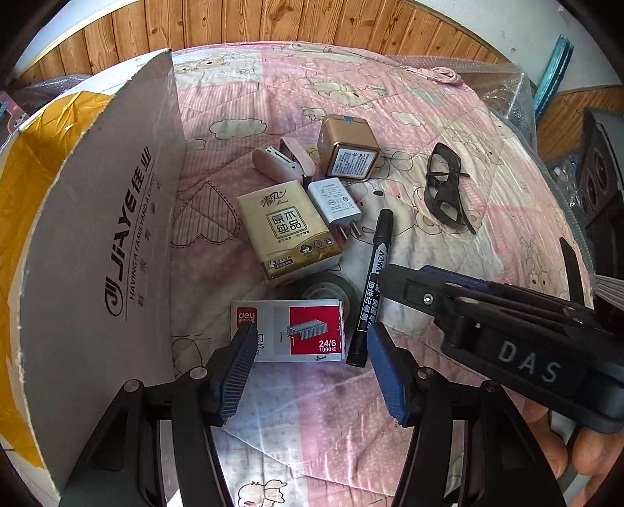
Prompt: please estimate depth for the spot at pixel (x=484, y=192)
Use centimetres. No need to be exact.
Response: 27 centimetres

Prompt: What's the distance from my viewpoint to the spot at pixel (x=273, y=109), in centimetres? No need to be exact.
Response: 26 centimetres

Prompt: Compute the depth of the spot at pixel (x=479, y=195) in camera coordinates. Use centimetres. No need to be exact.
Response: 27 centimetres

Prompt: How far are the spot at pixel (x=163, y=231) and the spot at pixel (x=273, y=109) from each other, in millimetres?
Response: 218 millimetres

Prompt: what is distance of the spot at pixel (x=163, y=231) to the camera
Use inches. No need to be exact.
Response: 6 inches

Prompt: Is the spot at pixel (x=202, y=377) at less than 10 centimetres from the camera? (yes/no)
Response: yes

